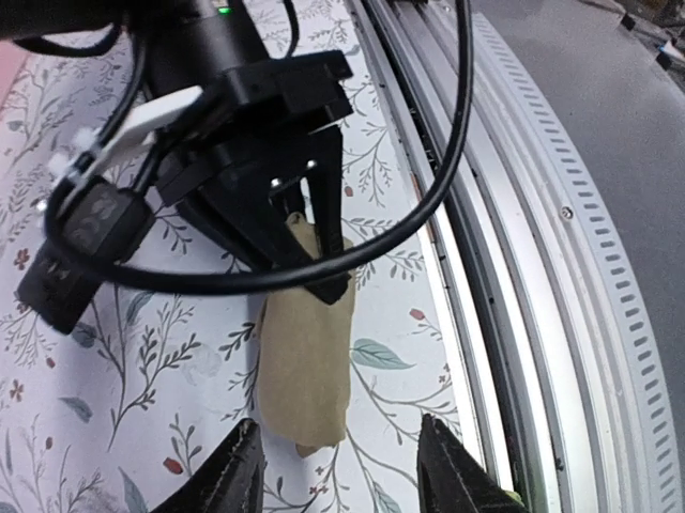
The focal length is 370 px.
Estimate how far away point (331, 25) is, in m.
0.31
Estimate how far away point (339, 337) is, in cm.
16.5
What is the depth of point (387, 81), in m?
0.28
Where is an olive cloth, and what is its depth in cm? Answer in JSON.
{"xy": [303, 378], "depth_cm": 14.5}
